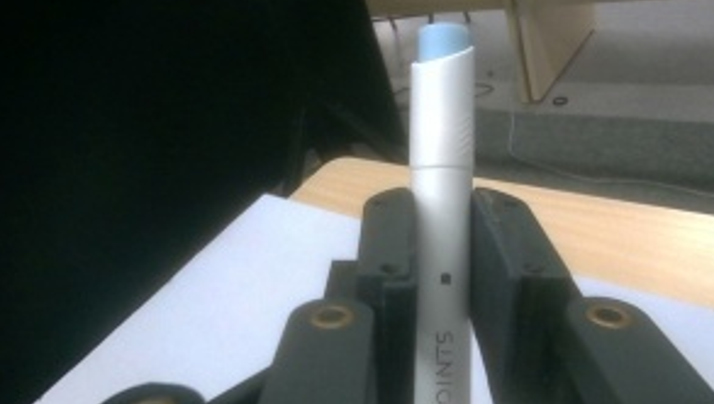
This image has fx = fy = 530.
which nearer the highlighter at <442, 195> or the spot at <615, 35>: the highlighter at <442, 195>
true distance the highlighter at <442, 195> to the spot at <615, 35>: 2.14 meters
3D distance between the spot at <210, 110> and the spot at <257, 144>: 0.14 meters
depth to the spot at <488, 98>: 1.82 meters
